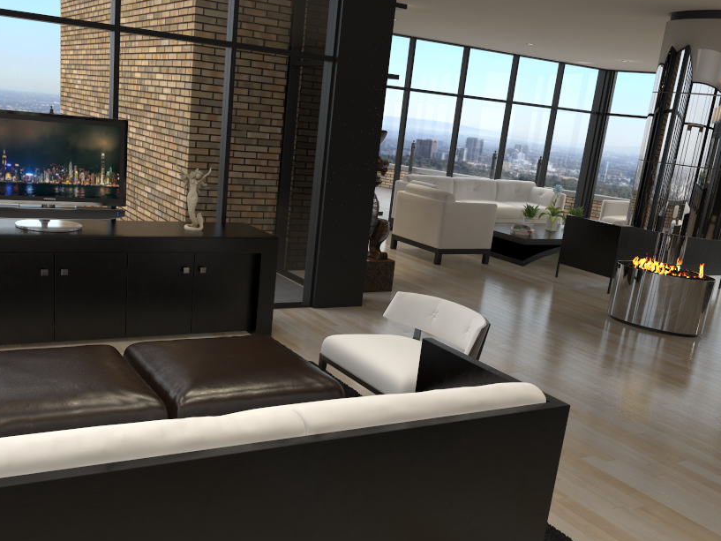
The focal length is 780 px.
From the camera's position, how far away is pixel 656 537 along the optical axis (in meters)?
3.37

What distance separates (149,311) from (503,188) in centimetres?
820

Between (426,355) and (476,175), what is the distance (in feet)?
31.4

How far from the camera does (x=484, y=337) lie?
404 cm

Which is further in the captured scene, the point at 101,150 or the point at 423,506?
the point at 101,150

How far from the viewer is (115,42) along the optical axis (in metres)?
5.40

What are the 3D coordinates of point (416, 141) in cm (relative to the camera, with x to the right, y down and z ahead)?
(83, -190, 1183)

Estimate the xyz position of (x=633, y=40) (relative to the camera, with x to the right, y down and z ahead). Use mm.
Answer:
(3089, -2597, 9217)

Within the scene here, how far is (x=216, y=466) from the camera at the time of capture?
2.01 meters

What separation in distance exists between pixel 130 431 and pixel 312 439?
0.51 meters

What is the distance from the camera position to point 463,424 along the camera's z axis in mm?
2457

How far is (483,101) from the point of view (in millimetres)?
12311

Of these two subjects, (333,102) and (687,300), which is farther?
(687,300)

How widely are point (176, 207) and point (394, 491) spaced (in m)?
4.04

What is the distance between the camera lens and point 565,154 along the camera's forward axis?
13.5 metres

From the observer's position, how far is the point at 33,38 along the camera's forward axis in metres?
5.17

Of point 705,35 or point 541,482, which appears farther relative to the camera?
point 705,35

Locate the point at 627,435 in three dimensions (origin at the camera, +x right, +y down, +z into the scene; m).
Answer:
(1.56, 0.97, 4.55)

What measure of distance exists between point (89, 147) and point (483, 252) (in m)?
5.70

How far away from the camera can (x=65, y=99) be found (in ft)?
17.6

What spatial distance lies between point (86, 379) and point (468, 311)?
6.83 feet

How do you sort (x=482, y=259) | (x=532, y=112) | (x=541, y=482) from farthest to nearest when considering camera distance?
(x=532, y=112) → (x=482, y=259) → (x=541, y=482)

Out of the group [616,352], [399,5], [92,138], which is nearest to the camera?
[92,138]
